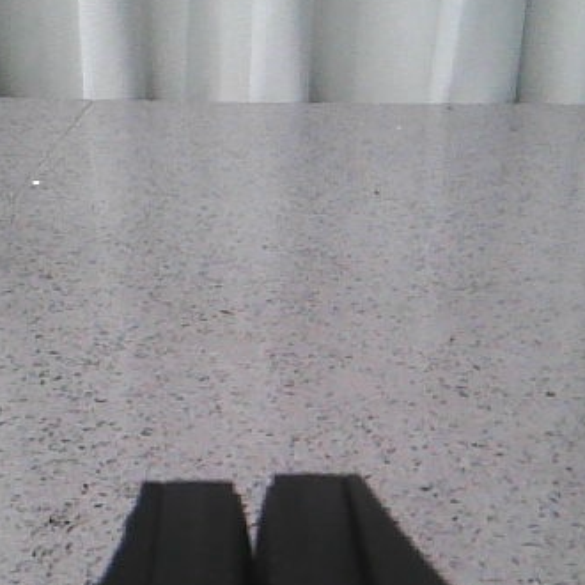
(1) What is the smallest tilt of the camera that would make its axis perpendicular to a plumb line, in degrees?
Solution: roughly 26°
